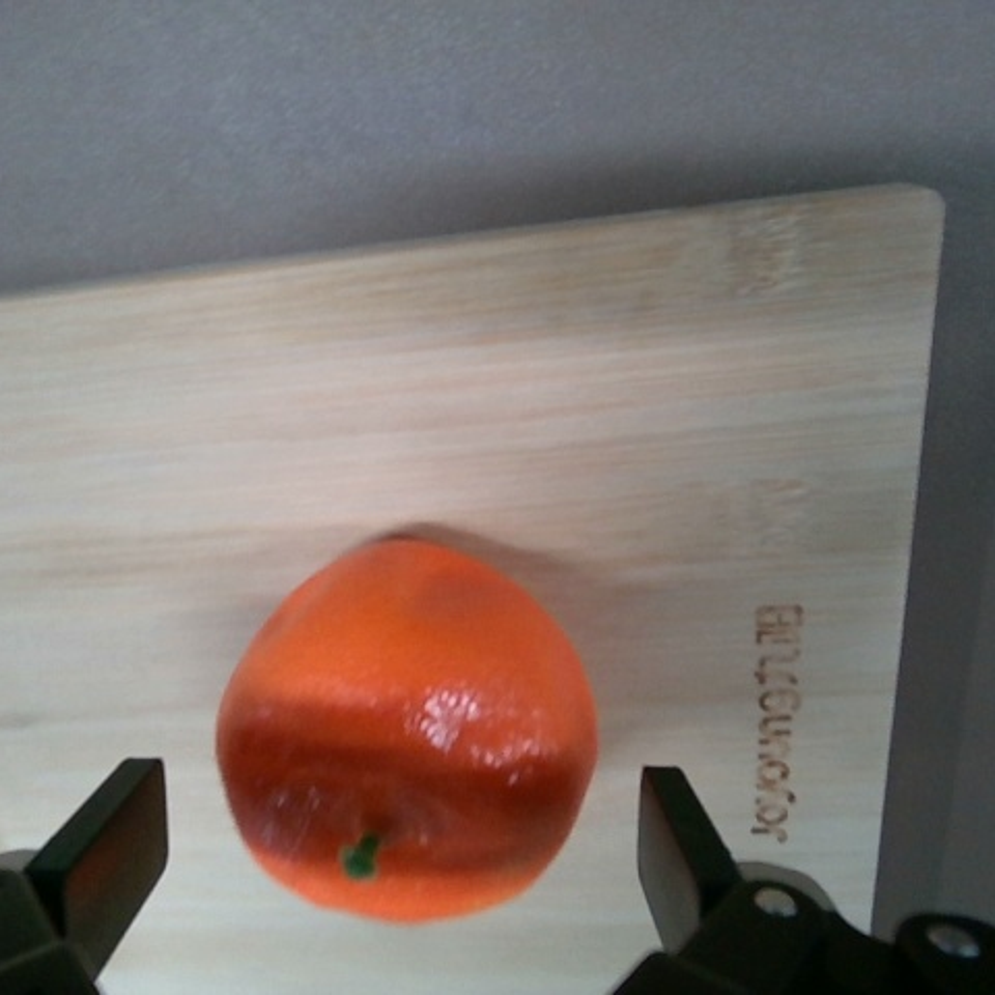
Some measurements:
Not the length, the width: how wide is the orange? Somewhere near 7.0cm.
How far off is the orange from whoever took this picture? The orange sits about 13.7cm away.
